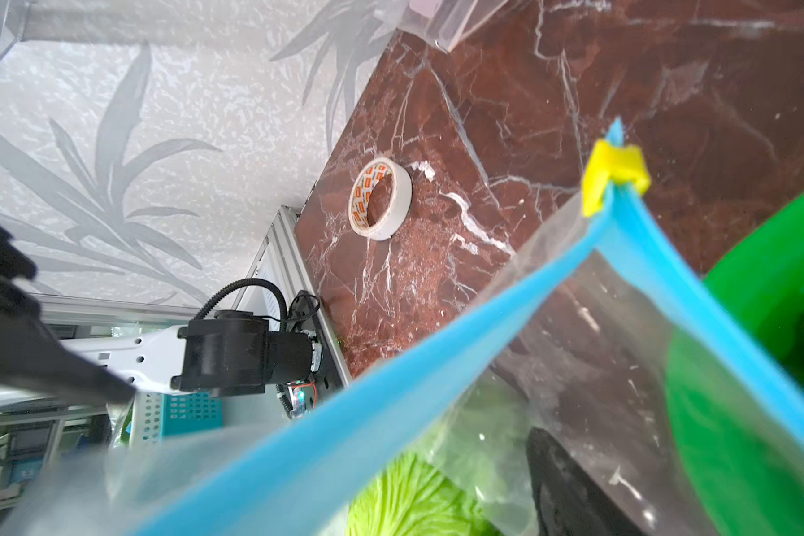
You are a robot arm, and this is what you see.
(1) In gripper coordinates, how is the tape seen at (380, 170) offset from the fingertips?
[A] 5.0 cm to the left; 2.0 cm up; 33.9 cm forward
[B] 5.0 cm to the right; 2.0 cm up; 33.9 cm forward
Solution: [A] 5.0 cm to the left; 2.0 cm up; 33.9 cm forward
